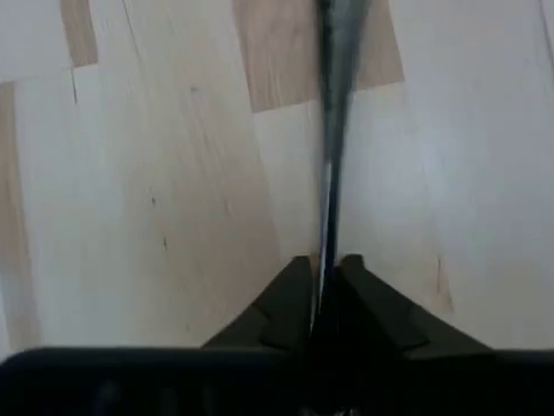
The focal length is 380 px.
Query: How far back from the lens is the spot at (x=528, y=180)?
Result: It's 98 mm away.
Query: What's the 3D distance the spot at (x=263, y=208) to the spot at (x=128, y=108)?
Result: Close to 46 mm.
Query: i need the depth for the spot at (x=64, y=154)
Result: 103 mm from the camera.
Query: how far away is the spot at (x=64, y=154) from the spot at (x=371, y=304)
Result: ~89 mm
